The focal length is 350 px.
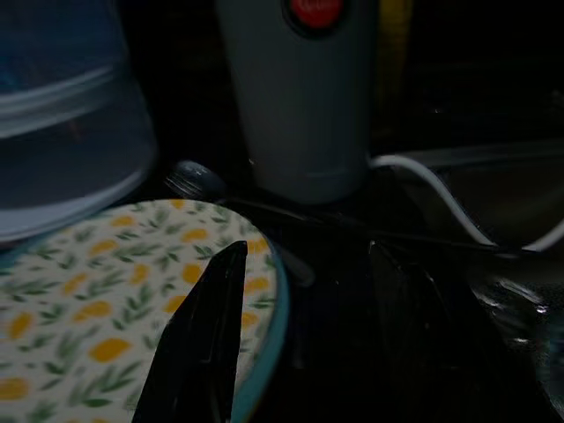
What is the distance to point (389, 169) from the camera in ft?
1.159

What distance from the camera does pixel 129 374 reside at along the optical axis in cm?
17.2

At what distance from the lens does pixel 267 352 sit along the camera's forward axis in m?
0.173

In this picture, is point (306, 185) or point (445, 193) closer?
point (306, 185)

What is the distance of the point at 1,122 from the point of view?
24.5 cm

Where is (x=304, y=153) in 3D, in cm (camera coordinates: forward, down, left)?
(27.7, -4.6, -1.8)

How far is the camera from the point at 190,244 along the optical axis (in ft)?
0.806

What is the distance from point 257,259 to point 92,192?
0.618ft

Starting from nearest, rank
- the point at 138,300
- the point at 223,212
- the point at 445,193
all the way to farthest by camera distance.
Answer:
the point at 138,300 → the point at 223,212 → the point at 445,193

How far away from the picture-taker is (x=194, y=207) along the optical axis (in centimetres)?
27.2

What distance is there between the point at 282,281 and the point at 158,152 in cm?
22.9

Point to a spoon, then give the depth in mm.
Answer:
[189, 181], 327 mm

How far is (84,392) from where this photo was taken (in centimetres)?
17.0

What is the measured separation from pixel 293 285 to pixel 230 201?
108 mm

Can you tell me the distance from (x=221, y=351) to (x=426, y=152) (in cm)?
38.4

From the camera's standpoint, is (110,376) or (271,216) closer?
(110,376)

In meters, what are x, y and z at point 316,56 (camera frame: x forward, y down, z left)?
(0.232, -0.104, -0.024)

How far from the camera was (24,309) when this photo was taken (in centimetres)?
21.6
